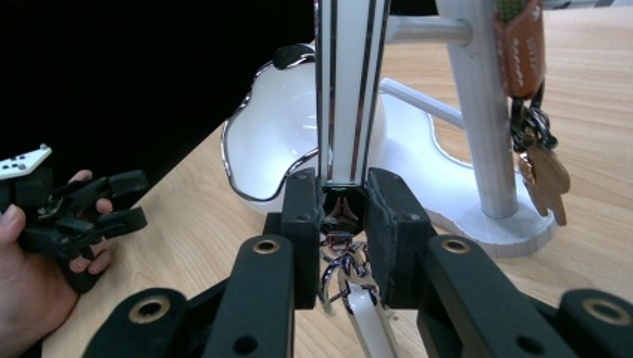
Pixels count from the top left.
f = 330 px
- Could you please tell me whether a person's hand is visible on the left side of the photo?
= Yes, it is.
- Tell me the distance from the viewpoint to pixel <417, 157>. In centimetres, please. Leave out the unit.
= 25.2
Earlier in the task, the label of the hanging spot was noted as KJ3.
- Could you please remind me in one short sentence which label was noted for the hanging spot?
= The label noted for the hanging spot was KJ3.
- Which is farther away in this picture, the brown key fob at <539, 169> or pixel <596, 179>?
= pixel <596, 179>
- Find the distance between pixel <460, 208> and the camera. In centimetres, please. Leave out the unit.
= 20.7
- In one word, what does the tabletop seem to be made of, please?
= Wood
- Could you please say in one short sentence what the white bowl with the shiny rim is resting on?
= The white bowl is resting on the table.
- How far off is the white stand at <478, 112> from whoever took this picture, in centimetres? Leave out the unit.
= 14.3
